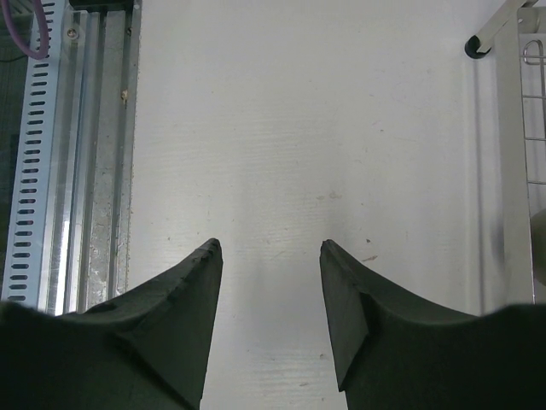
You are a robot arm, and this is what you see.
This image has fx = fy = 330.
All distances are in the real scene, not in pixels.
Straight-line distance, pixel (31, 272) to pixel (139, 46): ten inches.
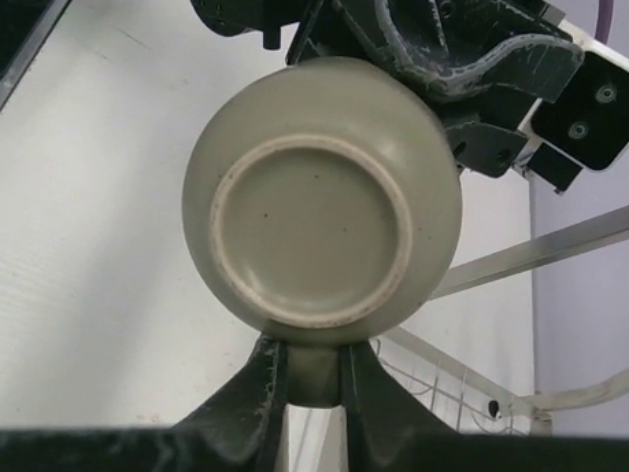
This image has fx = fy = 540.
Straight-line distance, pixel (113, 301) to pixel (559, 210): twenty-eight inches.
